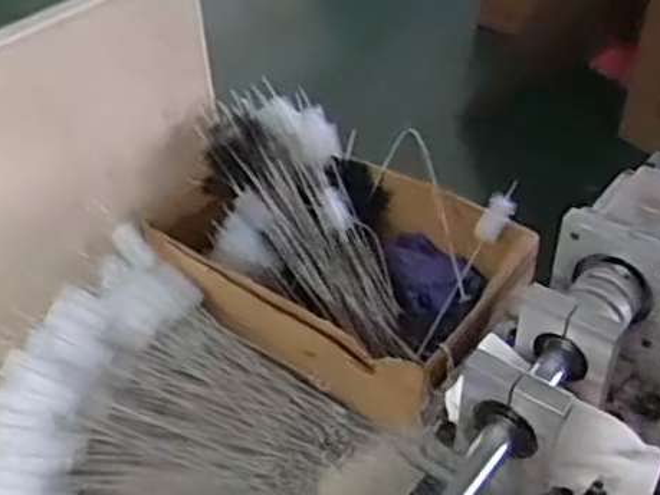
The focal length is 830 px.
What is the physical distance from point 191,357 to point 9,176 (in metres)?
0.186

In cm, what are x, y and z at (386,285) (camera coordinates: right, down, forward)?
(4.7, 3.2, 69.2)

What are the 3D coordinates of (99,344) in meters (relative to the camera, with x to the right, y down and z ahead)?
(-0.168, 0.071, 0.614)

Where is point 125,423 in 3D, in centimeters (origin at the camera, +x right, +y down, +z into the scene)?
(-14.5, 12.5, 59.7)

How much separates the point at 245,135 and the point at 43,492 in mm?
325

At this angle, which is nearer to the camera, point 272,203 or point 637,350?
point 637,350

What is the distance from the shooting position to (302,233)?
0.692m

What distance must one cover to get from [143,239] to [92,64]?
0.455 feet

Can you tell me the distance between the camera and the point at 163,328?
2.089 feet

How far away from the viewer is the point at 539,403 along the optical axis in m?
0.441

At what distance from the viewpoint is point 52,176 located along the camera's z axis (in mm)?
634

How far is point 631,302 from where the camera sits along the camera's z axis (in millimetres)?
531

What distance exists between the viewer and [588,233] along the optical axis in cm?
54.0

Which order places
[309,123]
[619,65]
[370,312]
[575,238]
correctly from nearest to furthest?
[575,238]
[370,312]
[309,123]
[619,65]

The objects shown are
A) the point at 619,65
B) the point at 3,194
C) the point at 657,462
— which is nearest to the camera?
the point at 657,462

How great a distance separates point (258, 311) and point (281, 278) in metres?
0.060

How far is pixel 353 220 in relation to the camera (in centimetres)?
69.6

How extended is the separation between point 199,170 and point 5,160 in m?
0.172

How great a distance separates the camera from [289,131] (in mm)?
736

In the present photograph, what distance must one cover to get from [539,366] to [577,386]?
26 mm

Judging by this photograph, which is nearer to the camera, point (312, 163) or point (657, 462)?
point (657, 462)

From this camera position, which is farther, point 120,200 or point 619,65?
point 619,65

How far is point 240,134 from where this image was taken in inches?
28.05
